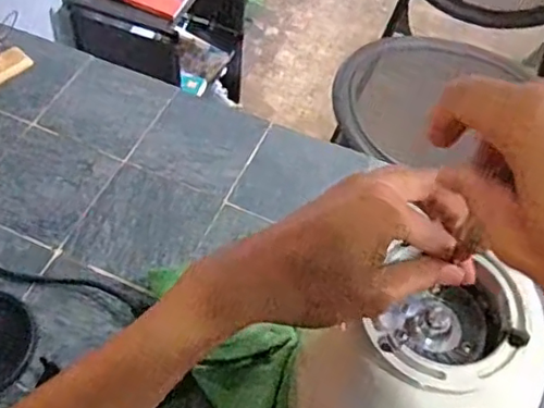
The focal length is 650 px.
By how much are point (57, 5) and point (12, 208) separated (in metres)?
0.808

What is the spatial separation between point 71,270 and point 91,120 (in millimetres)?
234

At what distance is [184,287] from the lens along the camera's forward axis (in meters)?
0.365

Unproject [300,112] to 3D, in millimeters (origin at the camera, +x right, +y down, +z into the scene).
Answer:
(100, -323, 2276)

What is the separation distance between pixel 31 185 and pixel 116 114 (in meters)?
0.157

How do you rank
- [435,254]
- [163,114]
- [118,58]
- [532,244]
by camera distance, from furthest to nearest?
[118,58] > [163,114] > [435,254] > [532,244]

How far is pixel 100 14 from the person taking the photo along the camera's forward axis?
4.742 ft

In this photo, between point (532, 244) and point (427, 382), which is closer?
point (532, 244)

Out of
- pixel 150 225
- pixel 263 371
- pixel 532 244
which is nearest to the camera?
pixel 532 244

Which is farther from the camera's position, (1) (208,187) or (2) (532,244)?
(1) (208,187)

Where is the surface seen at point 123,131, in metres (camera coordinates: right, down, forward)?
(-0.208, -0.103, 0.902)

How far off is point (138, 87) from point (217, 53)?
920 mm

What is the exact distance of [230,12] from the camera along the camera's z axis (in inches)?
68.58

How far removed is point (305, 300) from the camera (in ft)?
1.135

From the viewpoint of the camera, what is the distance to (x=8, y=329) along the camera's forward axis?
73.4cm

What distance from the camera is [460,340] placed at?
425mm

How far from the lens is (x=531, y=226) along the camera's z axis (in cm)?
23.5

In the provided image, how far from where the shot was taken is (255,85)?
7.521 ft

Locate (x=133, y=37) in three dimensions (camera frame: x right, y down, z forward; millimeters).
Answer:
(-317, -380, 1457)

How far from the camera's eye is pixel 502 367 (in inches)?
15.07

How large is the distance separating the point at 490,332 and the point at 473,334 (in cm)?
1.0

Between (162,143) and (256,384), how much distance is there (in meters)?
0.374

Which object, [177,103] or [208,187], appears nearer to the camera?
[208,187]
